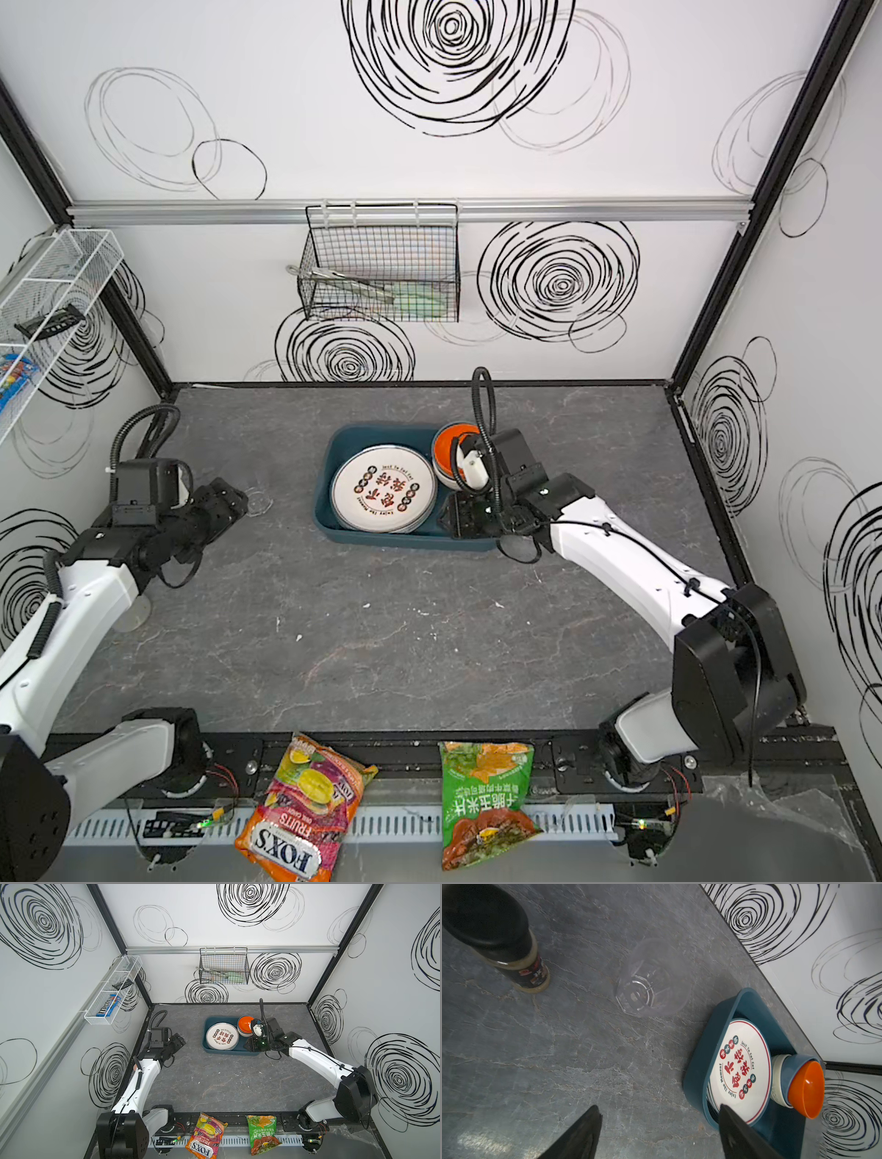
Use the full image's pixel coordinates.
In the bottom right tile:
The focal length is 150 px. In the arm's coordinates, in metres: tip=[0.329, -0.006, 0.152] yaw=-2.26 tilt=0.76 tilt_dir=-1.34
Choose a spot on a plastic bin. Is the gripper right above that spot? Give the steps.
Plastic bin: at (696, 1074)
Spot straight below the gripper: (607, 1072)
Error right in the image ≈ 0.127 m
Error up in the image ≈ -0.008 m
Image right, in the arm's axes = (cos(yaw), sin(yaw)) = (cos(-2.26), sin(-2.26)) = (-0.636, -0.772)
Image up, in the arm's axes = (-sin(yaw), cos(yaw)) = (0.772, -0.636)
Move = error right × image right + error up × image up = 0.127 × (-0.636, -0.772) + (-0.008) × (0.772, -0.636) = (-0.087, -0.093) m
Goal = tip + move = (0.329, -0.006) + (-0.087, -0.093) = (0.242, -0.099) m
Length of the move = √((-0.087)² + (-0.093)²) = 0.127 m
Lined up (within 0.02 m)? 0.127 ≥ 0.02, so no
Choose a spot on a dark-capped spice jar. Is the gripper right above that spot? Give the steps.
Dark-capped spice jar: at (508, 943)
Spot straight below the gripper: (607, 1072)
Error right in the image ≈ -0.088 m
Error up in the image ≈ 0.102 m
Image right, in the arm's axes = (cos(yaw), sin(yaw)) = (cos(-2.26), sin(-2.26)) = (-0.636, -0.772)
Image up, in the arm's axes = (-sin(yaw), cos(yaw)) = (0.772, -0.636)
Move = error right × image right + error up × image up = -0.088 × (-0.636, -0.772) + 0.102 × (0.772, -0.636) = (0.135, 0.003) m
Goal = tip + move = (0.329, -0.006) + (0.135, 0.003) = (0.464, -0.003) m
Length of the move = √(0.135² + 0.003²) = 0.135 m
Lined up (within 0.02 m)? 0.135 ≥ 0.02, so no
